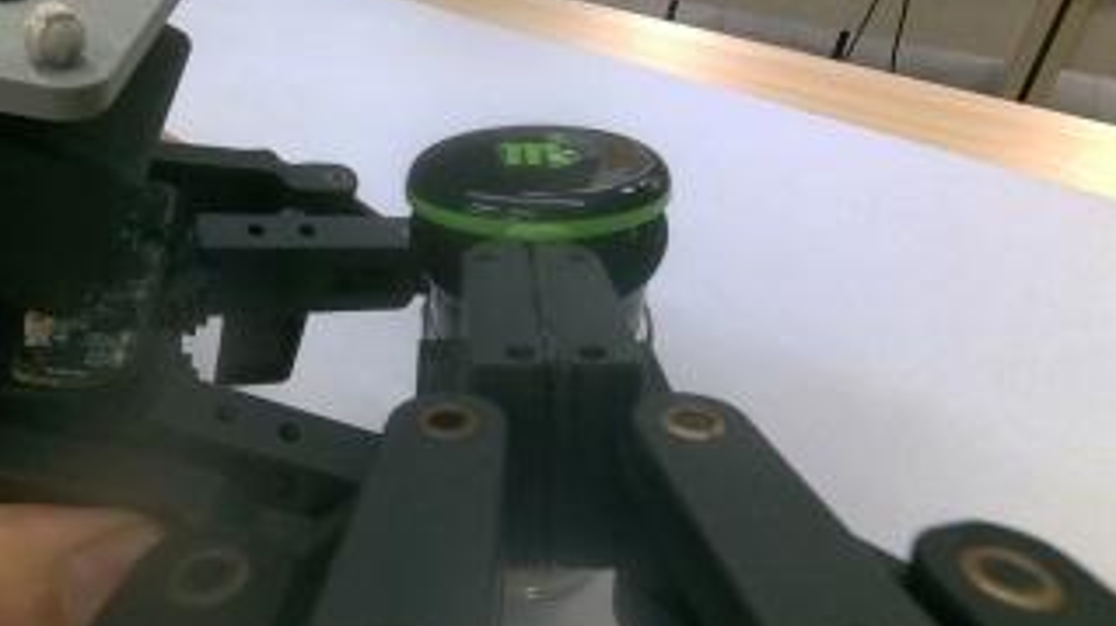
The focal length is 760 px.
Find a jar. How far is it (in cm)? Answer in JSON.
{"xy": [540, 190], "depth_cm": 11.2}
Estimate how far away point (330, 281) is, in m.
0.155
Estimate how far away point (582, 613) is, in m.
0.176
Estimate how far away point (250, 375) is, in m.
0.174
